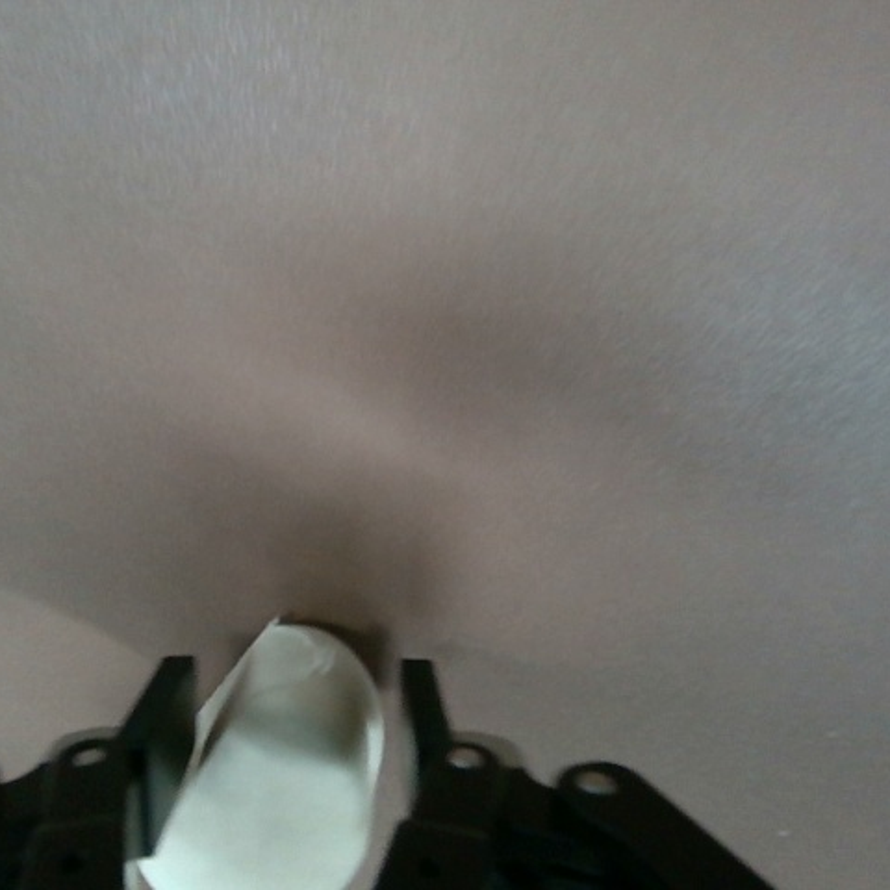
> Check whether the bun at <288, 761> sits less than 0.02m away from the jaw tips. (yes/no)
no
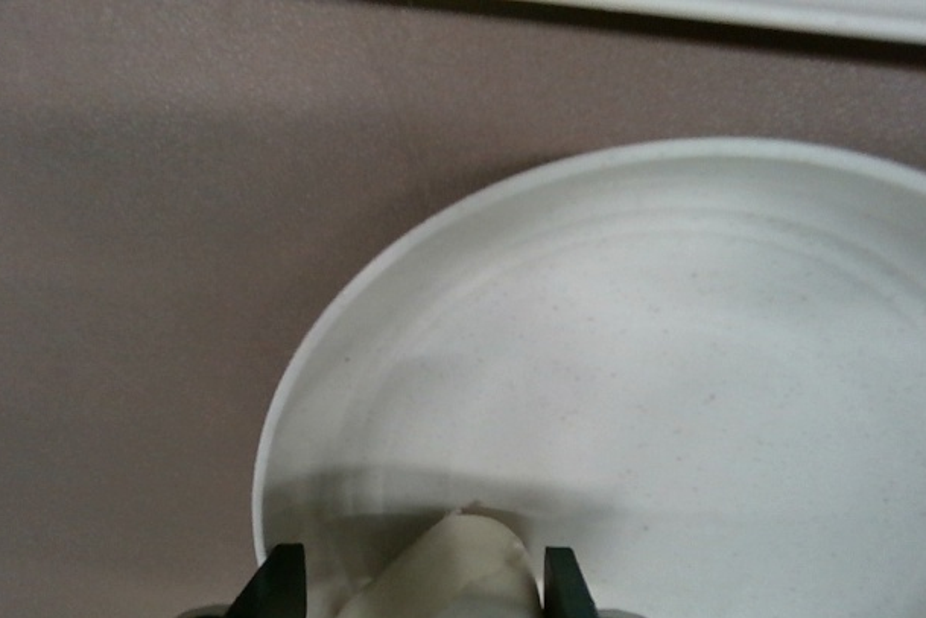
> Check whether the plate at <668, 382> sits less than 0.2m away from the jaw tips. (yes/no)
yes
